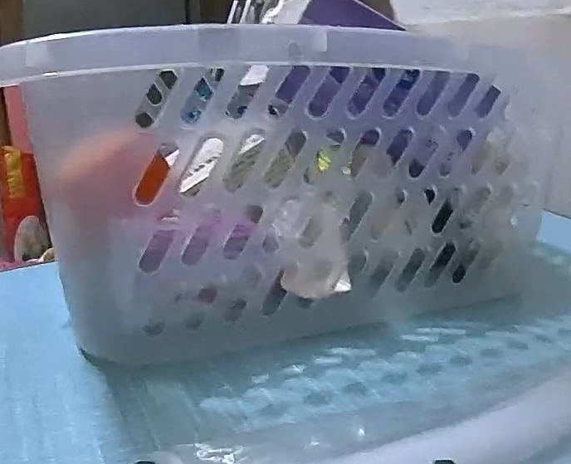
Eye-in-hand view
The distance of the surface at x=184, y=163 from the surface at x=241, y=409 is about 8.9 centimetres.
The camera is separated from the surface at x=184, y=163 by 21.7 centimetres.
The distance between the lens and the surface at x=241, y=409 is 20.8 centimetres.
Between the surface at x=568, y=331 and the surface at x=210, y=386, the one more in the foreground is the surface at x=210, y=386.
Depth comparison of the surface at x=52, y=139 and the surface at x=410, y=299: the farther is the surface at x=410, y=299.
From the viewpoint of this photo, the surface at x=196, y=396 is 22.0 centimetres away.
